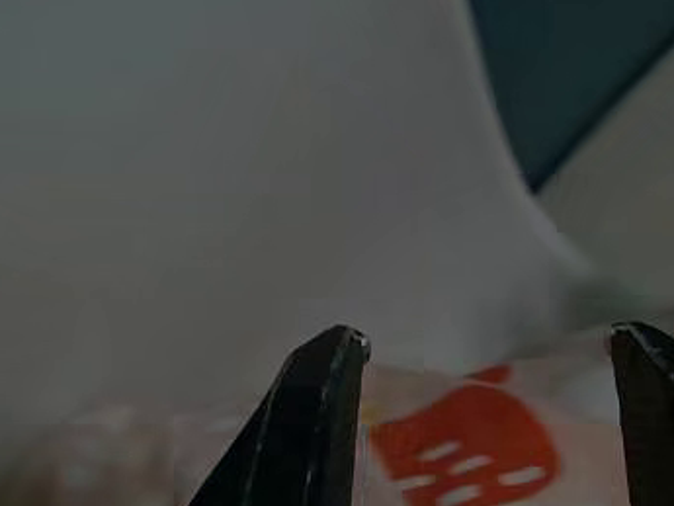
Estimate the distance from the camera to the spot at x=463, y=329.
Answer:
18.3 in
Which of the spot at x=299, y=432 and the spot at x=458, y=2 is at the greater distance from the camera?
Answer:
the spot at x=458, y=2
Tell me the distance from the camera to the spot at x=266, y=53.
Answer:
12.9 in
What's the spatial distance between the spot at x=463, y=329 and the spot at x=299, y=432?
Answer:
15.4 in
Which object lies further away from the lens, the spot at x=272, y=489 or the spot at x=514, y=186?
Answer:
the spot at x=514, y=186
Tell me the distance from the viewpoint to the spot at x=573, y=479.
Answer:
10.9 in
What is the true 3D distance from the spot at x=458, y=2 to the spot at x=266, y=53?
Answer:
4.2 in
